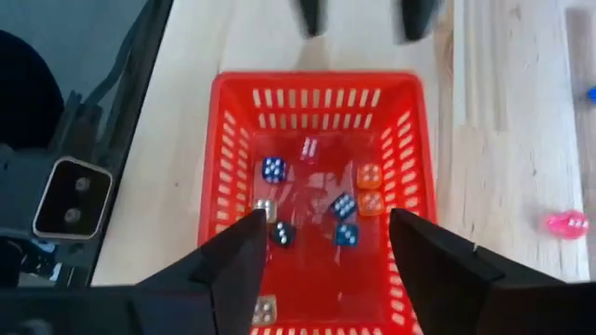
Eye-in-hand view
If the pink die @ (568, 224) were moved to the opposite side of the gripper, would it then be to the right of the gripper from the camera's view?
no

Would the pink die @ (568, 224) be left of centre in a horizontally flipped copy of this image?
yes

